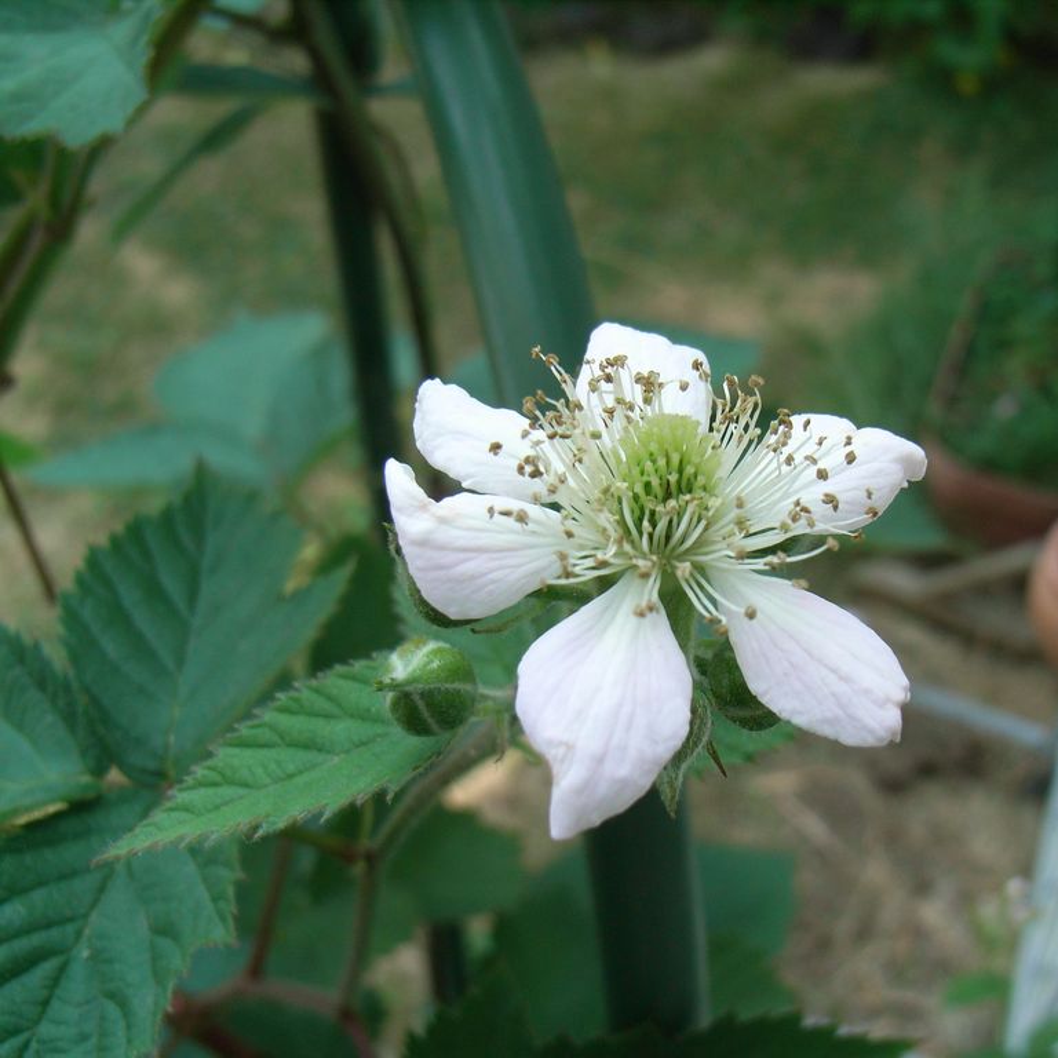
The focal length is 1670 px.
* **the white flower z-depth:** 12.3 centimeters
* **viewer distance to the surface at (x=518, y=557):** 11.2 centimeters
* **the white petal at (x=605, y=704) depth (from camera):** 10.1 centimeters
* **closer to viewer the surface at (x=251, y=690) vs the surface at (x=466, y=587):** the surface at (x=466, y=587)
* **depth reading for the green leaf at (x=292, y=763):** 11.1 centimeters
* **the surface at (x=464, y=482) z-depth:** 11.7 centimeters
